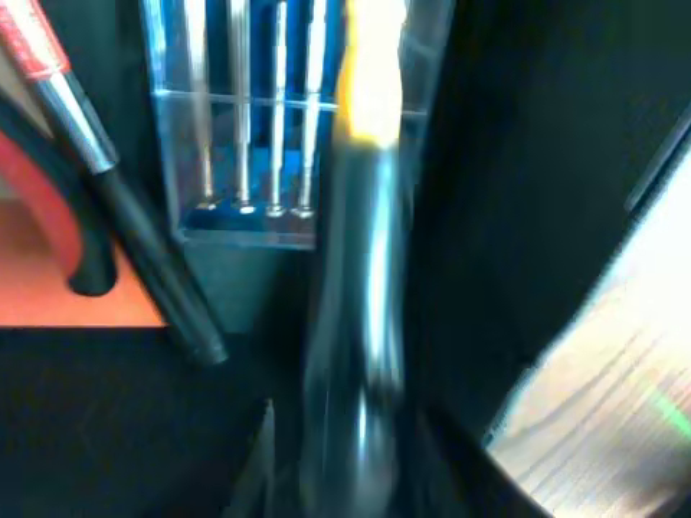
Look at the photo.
[INFO] lens-to-spot at 163,485 distance: 13.5 cm.
[INFO] range to the spot at 305,196: 14.6 cm.
[INFO] depth to the spot at 105,354: 16.2 cm.
[INFO] sensor-to-spot at 200,399 distance: 15.7 cm.
[INFO] measured distance the spot at 105,354 to the spot at 487,61: 15.3 cm.
[INFO] depth to the spot at 487,61: 12.3 cm.
[INFO] the spot at 215,42 z-depth: 11.8 cm.
[INFO] estimated 3D distance, the spot at 215,42 to the spot at 200,399: 11.1 cm.
